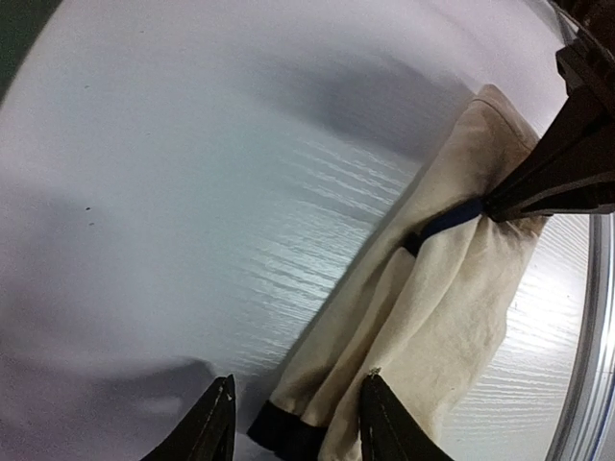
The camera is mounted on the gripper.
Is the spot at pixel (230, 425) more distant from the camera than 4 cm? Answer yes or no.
yes

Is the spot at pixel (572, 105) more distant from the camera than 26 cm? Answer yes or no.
no

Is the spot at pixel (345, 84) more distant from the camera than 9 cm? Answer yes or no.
yes

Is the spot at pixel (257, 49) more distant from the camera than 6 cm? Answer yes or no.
yes

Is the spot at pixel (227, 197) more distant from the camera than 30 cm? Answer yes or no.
no

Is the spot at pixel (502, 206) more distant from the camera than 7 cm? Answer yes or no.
yes

